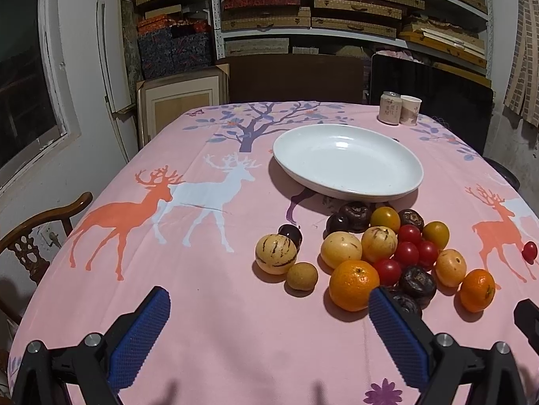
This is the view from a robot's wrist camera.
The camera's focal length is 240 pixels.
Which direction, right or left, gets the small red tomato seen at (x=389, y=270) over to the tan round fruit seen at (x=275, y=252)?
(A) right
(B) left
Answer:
B
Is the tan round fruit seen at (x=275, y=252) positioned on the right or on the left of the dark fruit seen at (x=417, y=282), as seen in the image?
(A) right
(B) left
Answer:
B
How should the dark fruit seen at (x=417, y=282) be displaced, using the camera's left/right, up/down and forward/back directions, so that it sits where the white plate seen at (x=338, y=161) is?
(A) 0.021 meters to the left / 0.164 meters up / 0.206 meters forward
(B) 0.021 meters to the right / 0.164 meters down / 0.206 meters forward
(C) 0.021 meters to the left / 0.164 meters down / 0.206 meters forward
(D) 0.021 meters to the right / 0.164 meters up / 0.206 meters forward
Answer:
A
